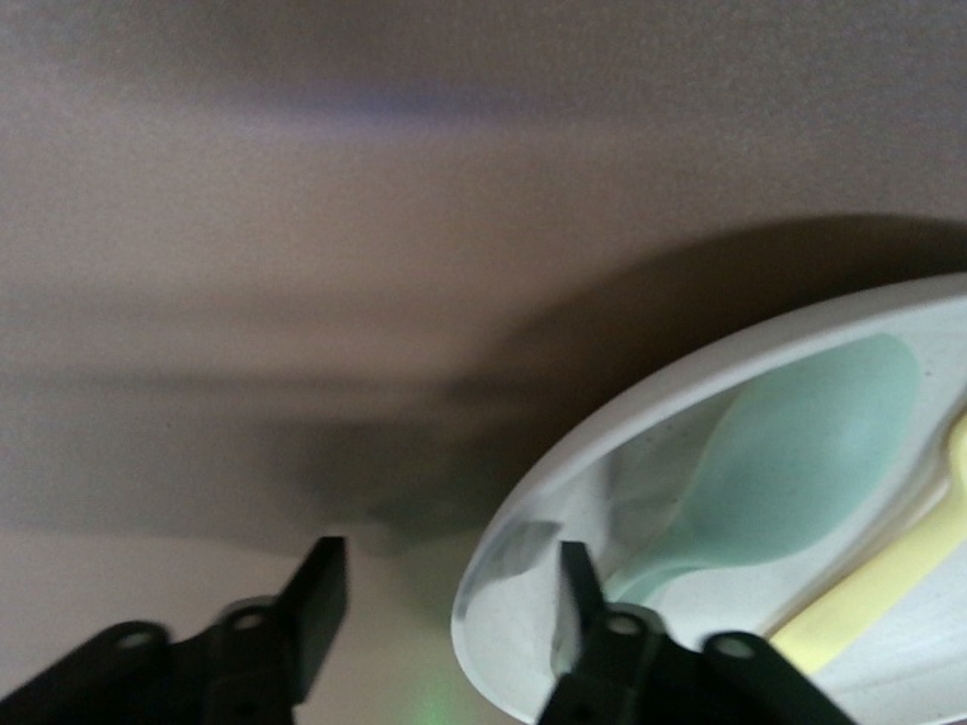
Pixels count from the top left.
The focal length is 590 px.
What is the fingertip distance to the plate at [522, 620] in inches?
0.9 inches

What is the fingertip distance to the fork at [893, 568] in inches?
4.9 inches

What is the fingertip distance to the spoon at [801, 452] in inches?
3.9 inches

